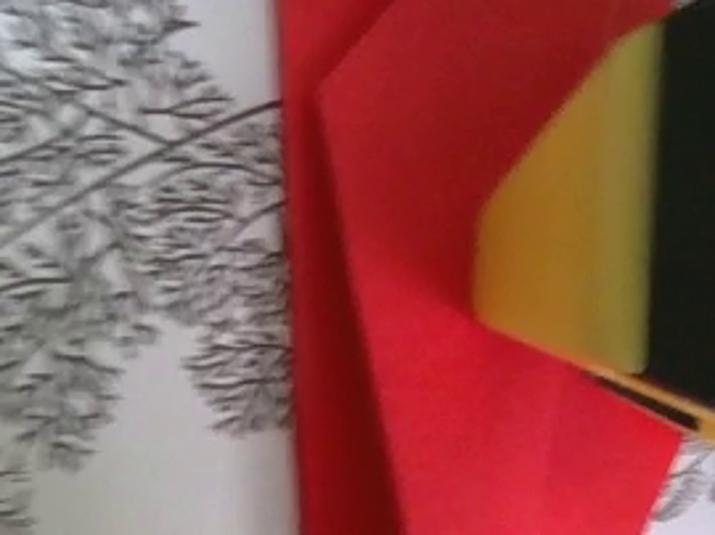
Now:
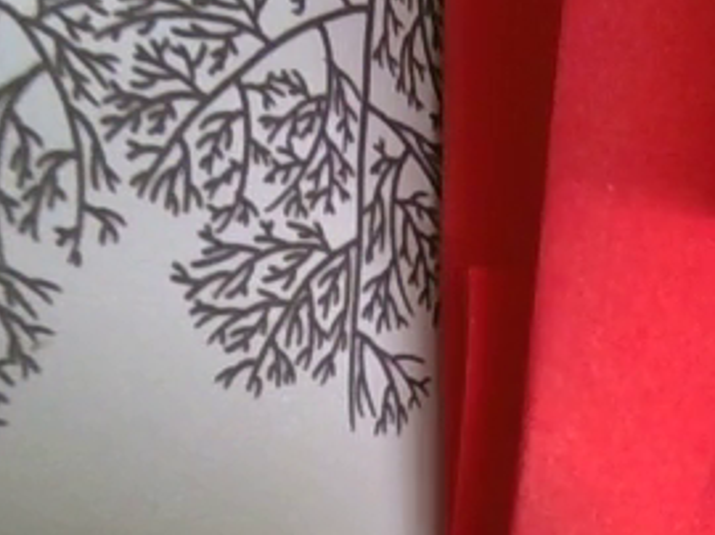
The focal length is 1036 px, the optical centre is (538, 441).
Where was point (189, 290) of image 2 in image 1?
[198, 374]
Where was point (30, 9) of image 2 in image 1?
[107, 213]
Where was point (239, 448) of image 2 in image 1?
[230, 472]
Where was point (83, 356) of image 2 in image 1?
[137, 413]
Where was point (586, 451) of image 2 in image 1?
[458, 475]
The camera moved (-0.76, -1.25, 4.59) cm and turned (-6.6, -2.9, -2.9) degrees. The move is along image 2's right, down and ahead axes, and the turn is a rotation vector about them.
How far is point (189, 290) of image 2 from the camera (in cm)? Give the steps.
Same point in image 1: (198, 374)
Lens distortion: small
With the camera's turn undone = (198, 374) rotated by (6.6, 2.9, 2.9) degrees = (257, 239)
Disparity in x = 257 − 189 = 68 px
Pixels from centre = 257 − 538 = -281 px
Depth = (focal length × move right − pixels from centre × move ahead) / disparity = (1036 × (-0.76) − (-281) × 4.59) / 68 = (-787.36 − (-1289.79)) / 68 = 502.43 / 68 = 7.4 cm
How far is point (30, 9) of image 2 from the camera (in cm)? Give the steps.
Same point in image 1: (107, 213)
Lens distortion: small
With the camera's turn undone = (107, 213) rotated by (6.6, 2.9, 2.9) degrees = (169, 69)
Disparity in x = 169 − 30 = 139 px
Pixels from centre = 169 − 538 = -369 px
Depth = (focal length × move right − pixels from centre × move ahead) / disparity = (1036 × (-0.76) − (-369) × 4.59) / 139 = (-787.36 − (-1693.71)) / 139 = 906.35 / 139 = 6.5 cm
